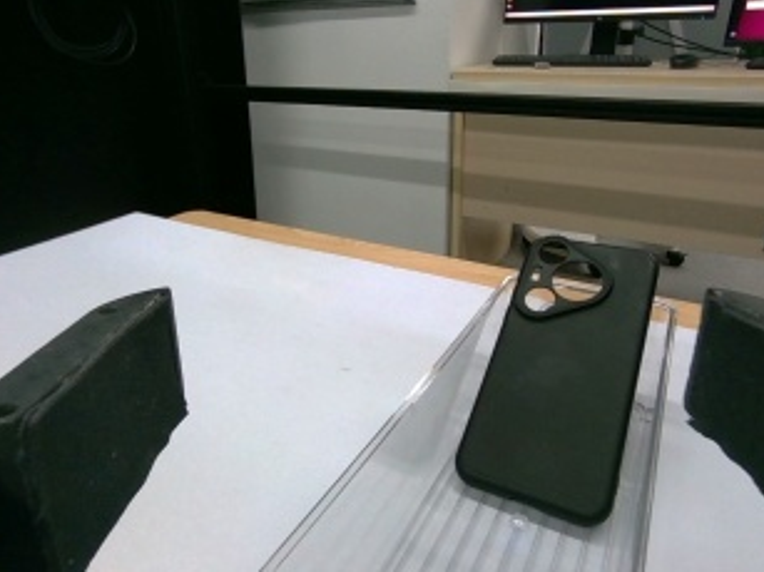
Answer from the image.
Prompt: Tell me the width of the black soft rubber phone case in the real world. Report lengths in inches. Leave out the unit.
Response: 2.9

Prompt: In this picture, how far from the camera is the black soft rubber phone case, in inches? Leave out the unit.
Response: 10.6

